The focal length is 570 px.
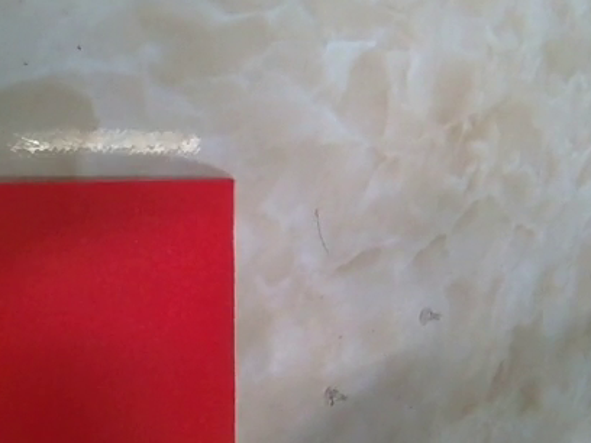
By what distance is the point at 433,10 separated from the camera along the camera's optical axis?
191 mm

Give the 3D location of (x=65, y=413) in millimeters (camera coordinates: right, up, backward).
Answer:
(-50, -42, -116)

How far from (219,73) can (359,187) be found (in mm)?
62

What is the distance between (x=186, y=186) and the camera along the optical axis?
136 millimetres

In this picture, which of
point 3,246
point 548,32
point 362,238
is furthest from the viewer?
point 548,32

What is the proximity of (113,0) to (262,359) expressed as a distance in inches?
4.00

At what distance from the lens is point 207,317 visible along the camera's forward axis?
0.472ft

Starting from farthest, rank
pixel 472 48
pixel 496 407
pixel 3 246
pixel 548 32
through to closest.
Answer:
pixel 496 407 > pixel 548 32 > pixel 472 48 > pixel 3 246

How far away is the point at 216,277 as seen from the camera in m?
0.145

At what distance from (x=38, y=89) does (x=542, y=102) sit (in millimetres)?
208

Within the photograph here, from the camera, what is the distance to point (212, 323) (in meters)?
0.146

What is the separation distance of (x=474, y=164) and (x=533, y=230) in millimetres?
63

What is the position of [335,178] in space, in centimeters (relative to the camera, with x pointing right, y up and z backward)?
(1.1, 1.2, -17.3)

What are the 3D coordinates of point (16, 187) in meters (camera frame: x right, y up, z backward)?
(-0.055, 0.007, -0.108)

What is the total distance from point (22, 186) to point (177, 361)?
0.056 m

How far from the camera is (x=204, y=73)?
0.136m

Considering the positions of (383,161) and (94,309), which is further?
(383,161)

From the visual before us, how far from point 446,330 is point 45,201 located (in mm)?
169

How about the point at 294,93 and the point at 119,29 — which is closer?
the point at 119,29

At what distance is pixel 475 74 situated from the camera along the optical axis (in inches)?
8.40

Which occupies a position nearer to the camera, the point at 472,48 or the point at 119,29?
the point at 119,29

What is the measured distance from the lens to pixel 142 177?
0.423ft

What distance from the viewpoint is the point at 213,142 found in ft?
0.462
